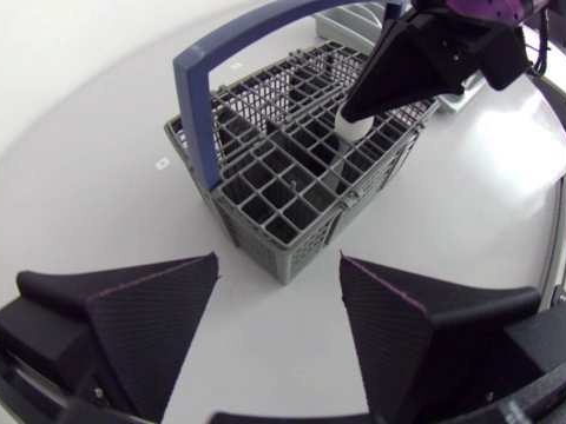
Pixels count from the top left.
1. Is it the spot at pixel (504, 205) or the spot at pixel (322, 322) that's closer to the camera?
The spot at pixel (322, 322)
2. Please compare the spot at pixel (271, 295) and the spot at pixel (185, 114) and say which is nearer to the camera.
The spot at pixel (185, 114)
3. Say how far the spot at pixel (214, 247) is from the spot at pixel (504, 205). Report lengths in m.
0.404 meters
